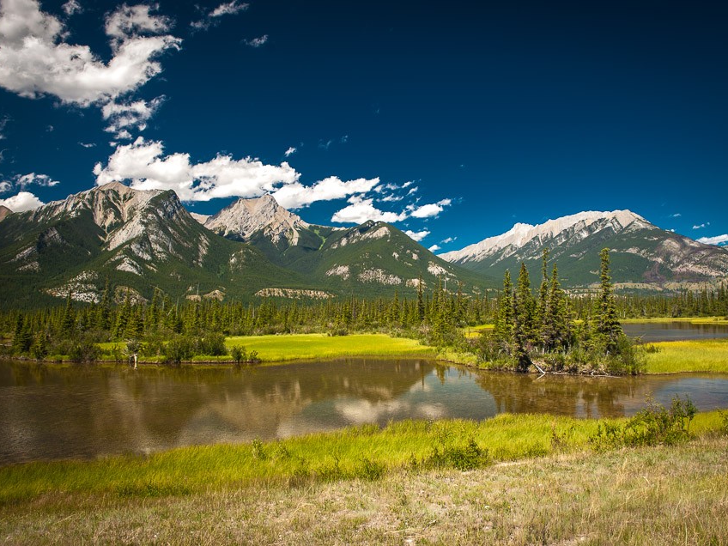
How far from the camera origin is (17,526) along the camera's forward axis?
11.2 meters

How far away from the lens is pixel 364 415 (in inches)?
1222

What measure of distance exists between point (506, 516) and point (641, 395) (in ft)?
116

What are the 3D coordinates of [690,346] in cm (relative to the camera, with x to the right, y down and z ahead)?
(4923, 1120, 5776)

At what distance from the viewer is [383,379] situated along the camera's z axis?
47630 mm

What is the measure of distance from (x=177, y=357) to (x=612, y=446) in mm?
61851

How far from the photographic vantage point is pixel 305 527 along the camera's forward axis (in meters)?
9.40

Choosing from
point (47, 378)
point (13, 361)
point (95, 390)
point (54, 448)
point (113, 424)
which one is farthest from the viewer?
point (13, 361)

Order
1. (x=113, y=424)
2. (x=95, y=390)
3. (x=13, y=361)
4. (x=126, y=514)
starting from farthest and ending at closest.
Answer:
(x=13, y=361) > (x=95, y=390) > (x=113, y=424) > (x=126, y=514)

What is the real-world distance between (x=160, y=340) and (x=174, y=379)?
22.6m

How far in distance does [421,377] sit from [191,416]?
26.8m

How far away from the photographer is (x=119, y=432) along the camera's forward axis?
90.9ft

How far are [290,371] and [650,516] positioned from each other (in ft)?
159

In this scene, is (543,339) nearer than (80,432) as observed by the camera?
No

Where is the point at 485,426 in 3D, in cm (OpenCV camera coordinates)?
(803, 1015, 2573)

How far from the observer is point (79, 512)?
12.8 meters

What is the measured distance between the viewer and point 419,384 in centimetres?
4421

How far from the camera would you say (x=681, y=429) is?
1868cm

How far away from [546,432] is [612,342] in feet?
110

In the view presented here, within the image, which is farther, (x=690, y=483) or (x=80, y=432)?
(x=80, y=432)

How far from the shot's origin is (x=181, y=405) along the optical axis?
116ft

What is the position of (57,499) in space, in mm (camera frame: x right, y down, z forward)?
(-11855, 8825, 15777)

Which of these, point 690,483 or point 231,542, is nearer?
point 231,542
